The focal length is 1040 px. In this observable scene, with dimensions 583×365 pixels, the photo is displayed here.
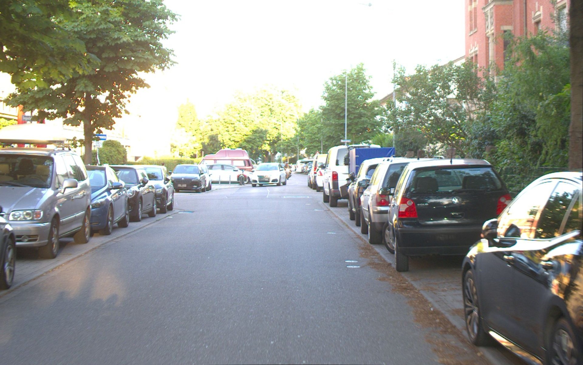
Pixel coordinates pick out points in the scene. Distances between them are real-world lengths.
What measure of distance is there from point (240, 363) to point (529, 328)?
95.7 inches

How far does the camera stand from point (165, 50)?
103ft

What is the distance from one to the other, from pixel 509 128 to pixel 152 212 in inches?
375

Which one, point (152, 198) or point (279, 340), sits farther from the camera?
point (152, 198)

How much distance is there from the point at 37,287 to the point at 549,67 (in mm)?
11215

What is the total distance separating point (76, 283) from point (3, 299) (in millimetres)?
1461

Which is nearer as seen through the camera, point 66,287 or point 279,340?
point 279,340

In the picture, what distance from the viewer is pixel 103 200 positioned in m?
20.8

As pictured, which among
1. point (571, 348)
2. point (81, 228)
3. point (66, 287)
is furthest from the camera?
point (81, 228)

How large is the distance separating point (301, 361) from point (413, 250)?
5659mm

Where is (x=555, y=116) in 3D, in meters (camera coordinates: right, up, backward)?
(5.09, 1.18, -19.94)

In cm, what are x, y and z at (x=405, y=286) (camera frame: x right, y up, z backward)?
(141, -130, -1266)

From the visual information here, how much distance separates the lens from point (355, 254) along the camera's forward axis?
16.7 metres

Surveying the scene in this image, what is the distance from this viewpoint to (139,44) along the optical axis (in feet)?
99.1

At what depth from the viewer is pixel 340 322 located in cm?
980

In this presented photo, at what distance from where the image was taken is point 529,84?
65.0 feet

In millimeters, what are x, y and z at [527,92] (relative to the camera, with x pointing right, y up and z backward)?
(4526, 1642, -19821)

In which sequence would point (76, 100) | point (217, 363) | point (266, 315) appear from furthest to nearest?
point (76, 100) → point (266, 315) → point (217, 363)

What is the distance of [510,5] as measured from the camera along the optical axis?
4928cm

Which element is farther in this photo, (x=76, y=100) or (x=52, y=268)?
(x=76, y=100)

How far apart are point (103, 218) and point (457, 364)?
13640 mm

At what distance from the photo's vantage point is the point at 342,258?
16.1 metres

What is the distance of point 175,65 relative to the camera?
33137mm
